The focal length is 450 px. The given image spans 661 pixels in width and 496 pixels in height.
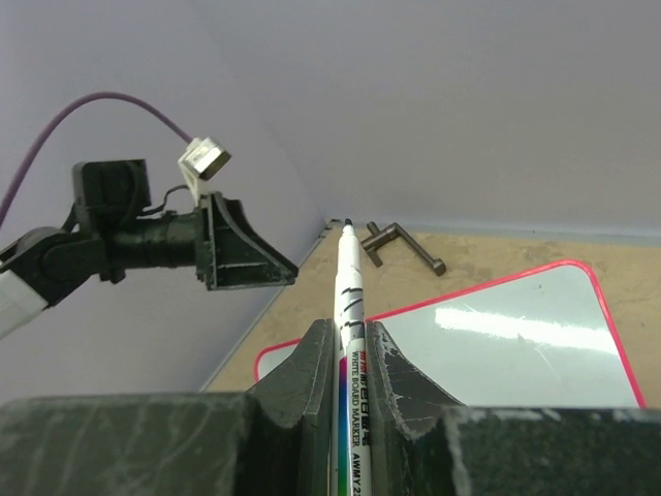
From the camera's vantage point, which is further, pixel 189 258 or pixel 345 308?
pixel 189 258

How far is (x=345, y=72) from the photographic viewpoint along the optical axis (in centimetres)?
76.9

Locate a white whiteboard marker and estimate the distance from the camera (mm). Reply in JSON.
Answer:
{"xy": [349, 279], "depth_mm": 151}

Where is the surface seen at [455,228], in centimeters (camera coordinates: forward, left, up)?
(86.7, -24.6, 3.7)

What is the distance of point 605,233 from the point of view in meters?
0.685

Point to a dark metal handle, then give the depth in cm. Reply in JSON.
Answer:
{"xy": [418, 247], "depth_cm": 85.0}

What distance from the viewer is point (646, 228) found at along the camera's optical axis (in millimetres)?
646

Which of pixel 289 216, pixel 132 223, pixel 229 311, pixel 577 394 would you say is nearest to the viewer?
pixel 577 394

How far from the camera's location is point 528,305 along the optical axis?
450mm

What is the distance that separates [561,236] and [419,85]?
13.45 inches

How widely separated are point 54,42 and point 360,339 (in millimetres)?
813

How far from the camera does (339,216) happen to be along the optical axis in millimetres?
1104

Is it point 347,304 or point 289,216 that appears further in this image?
point 289,216

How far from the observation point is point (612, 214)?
0.666 metres

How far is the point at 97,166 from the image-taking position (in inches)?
18.16

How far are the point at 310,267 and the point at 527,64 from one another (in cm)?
60.5

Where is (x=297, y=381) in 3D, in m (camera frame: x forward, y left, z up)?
(0.088, 0.006, -0.026)

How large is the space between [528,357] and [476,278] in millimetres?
317

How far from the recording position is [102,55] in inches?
30.16
